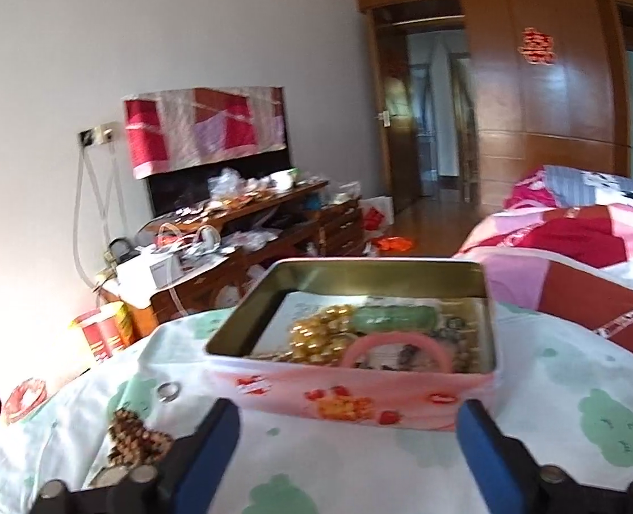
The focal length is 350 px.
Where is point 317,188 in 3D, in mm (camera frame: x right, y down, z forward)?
(3, -341, 1711)

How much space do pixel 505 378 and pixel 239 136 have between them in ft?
5.449

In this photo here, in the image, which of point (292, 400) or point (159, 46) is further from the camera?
point (159, 46)

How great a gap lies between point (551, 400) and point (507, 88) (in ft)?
9.592

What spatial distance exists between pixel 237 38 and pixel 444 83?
2670 mm

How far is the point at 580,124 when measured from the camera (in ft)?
6.557

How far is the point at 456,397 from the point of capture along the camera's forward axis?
0.170m

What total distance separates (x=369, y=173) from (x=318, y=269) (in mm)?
2737

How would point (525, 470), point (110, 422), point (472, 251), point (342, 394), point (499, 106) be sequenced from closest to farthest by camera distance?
point (525, 470) → point (342, 394) → point (110, 422) → point (472, 251) → point (499, 106)

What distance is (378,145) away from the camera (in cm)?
303.9

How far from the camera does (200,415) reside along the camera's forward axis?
0.230 m

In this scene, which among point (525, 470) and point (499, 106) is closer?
point (525, 470)

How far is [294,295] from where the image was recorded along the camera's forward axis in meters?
0.355

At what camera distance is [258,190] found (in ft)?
4.872

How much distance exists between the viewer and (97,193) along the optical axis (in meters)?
1.234

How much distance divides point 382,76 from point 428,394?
3.261m

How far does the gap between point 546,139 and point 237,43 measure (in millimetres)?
2329

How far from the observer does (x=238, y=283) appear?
137.7cm

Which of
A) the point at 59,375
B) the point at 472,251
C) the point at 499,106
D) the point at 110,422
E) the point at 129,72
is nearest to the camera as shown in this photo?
the point at 110,422

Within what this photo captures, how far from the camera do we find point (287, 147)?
1.928 metres

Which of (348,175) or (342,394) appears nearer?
(342,394)

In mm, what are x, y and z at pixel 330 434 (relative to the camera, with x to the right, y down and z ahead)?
(7, 111, 198)

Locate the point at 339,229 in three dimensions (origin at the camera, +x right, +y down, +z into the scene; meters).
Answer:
(0.123, -0.152, 1.913)
